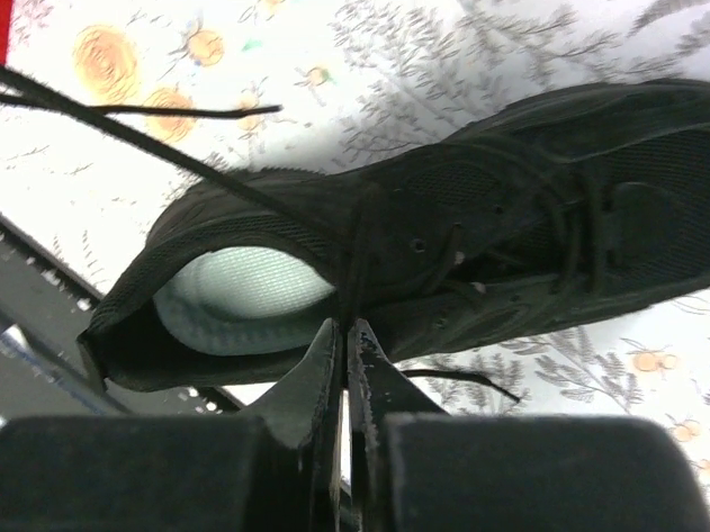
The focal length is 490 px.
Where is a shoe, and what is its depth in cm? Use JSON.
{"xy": [604, 199], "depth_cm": 16.1}
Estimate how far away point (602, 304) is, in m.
0.180
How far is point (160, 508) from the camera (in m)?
0.030
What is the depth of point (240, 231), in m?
0.169
